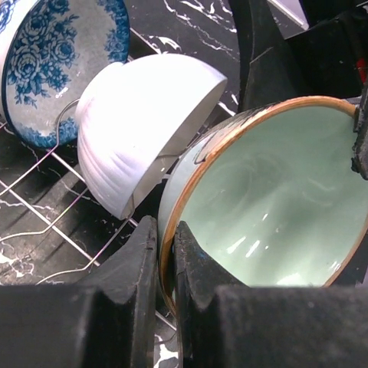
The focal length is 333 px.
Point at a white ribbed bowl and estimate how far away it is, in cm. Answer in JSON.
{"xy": [143, 123], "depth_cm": 17.0}
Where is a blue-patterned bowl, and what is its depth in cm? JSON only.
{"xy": [59, 69], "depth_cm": 26.6}
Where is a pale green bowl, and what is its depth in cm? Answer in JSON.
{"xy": [274, 192], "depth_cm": 17.3}
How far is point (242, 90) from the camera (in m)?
0.21
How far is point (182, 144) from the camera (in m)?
0.18
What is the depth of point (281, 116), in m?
0.14
